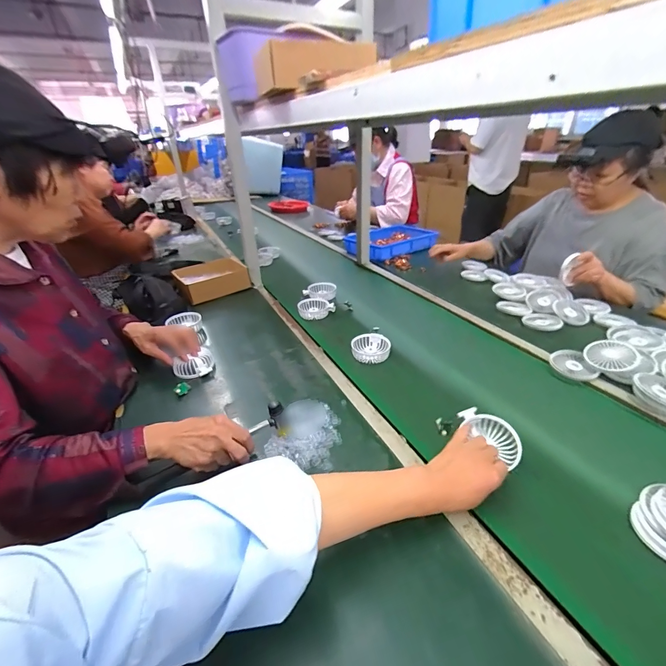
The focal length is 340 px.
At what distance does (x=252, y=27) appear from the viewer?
0.86 metres

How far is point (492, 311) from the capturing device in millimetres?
988

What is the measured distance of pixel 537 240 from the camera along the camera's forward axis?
1234 mm

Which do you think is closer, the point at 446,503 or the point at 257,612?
the point at 257,612

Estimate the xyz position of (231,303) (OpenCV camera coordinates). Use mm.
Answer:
(-330, -95, 1118)

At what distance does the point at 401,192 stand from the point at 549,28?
152.7 cm

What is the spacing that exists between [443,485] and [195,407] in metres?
0.48

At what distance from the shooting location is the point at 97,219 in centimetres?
138.0

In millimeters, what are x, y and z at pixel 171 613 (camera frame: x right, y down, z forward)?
(-114, 199, 244)

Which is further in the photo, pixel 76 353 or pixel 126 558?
pixel 76 353

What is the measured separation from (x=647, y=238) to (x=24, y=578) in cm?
140.3

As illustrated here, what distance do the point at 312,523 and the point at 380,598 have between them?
16.0cm

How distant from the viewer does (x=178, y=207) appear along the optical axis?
2.17 m

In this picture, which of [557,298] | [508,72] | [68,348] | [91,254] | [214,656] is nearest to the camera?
[508,72]

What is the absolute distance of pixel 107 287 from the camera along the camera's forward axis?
4.786 ft

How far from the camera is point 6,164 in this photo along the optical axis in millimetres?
519

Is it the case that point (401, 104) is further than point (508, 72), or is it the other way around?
point (401, 104)

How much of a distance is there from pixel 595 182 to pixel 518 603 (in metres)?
1.10

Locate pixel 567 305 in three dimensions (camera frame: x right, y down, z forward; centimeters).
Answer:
(62.0, -7.2, 91.1)

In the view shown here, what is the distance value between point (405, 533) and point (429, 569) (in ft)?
0.15

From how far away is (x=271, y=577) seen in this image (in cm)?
28.6

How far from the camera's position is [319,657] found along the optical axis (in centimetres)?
35.0

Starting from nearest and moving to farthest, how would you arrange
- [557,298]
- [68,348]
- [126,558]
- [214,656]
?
[126,558] → [214,656] → [68,348] → [557,298]
